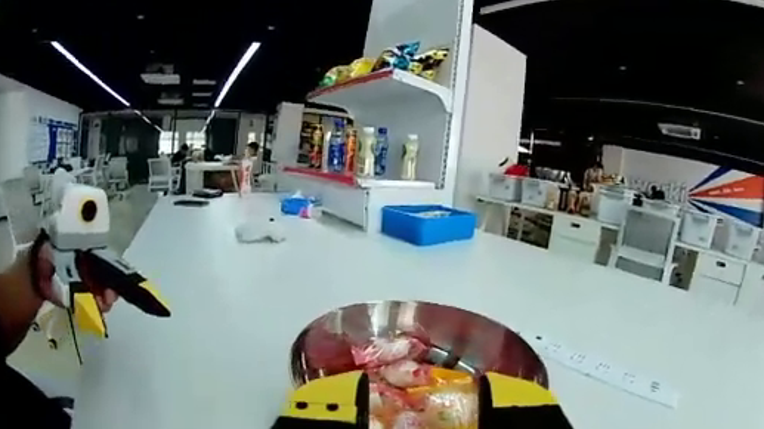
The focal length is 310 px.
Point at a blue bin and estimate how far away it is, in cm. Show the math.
Location: (401, 221)
Edges: (382, 224), (475, 224)
Size in the image = 475 - 382 = 93 px
Real size ~ 30.8 cm
Depth = focal length * real size / size in the image = 310 * 30.8 / 93 = 102.7 cm
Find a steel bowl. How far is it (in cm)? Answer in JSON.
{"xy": [470, 342], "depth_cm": 29.0}
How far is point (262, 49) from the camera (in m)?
3.866
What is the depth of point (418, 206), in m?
1.104
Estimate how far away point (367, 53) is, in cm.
150.4
